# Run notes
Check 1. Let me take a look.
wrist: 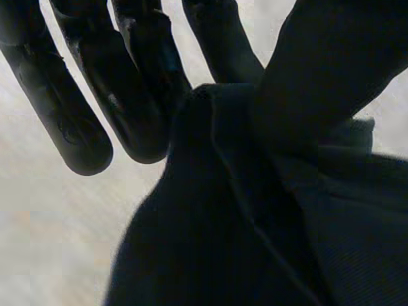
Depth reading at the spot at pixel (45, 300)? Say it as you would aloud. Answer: Seven hundred nine millimetres
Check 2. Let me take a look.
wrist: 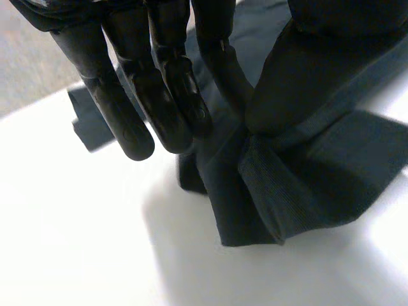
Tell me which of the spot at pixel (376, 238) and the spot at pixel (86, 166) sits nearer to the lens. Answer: The spot at pixel (376, 238)
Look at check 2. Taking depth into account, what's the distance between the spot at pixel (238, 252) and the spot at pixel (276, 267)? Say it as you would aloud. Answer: Forty-four millimetres
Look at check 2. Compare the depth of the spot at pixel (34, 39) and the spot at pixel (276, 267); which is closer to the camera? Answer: The spot at pixel (276, 267)
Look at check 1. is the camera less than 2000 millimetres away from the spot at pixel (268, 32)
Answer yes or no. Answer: Yes
